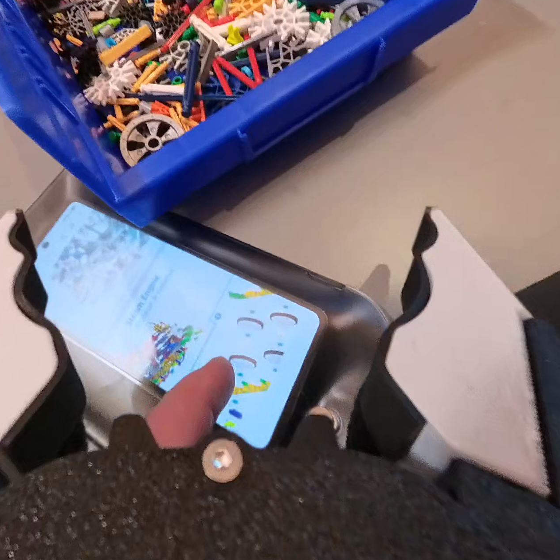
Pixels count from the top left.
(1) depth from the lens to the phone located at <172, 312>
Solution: ~16.3 cm.
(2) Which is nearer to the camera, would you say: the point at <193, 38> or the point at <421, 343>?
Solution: The point at <421, 343>.
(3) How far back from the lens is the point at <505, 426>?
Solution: ~6.9 cm.
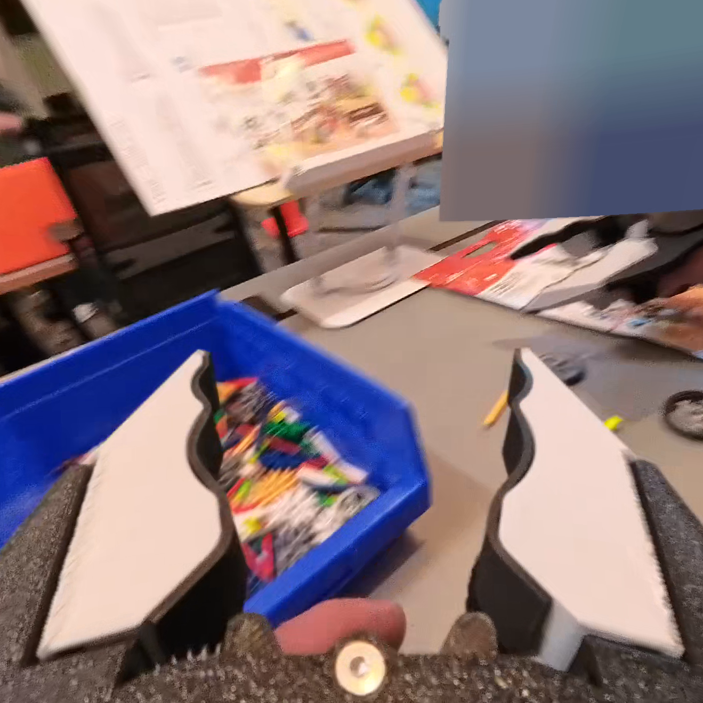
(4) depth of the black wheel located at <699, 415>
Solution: ~31.6 cm.
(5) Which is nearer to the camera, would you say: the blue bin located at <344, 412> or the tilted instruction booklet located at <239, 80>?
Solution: The blue bin.
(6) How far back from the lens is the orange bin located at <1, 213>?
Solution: ~147.1 cm.
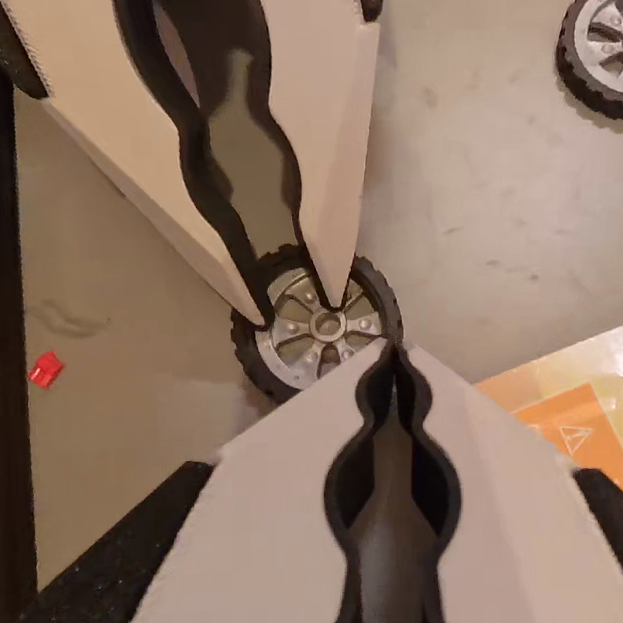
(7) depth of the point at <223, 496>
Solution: ~8.9 cm.
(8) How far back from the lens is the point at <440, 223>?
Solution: ~17.7 cm.
